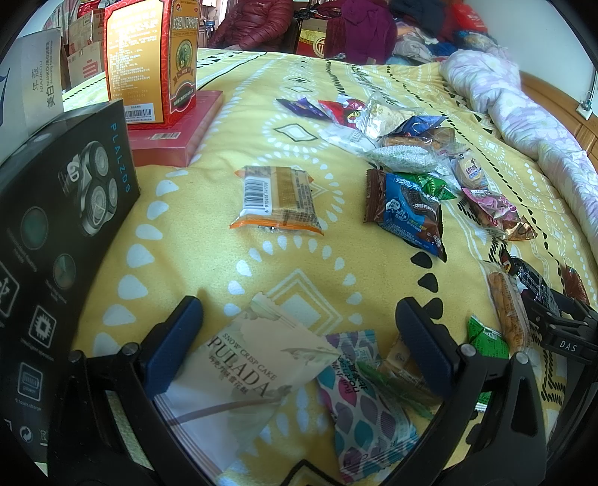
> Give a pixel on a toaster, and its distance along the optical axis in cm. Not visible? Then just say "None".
None
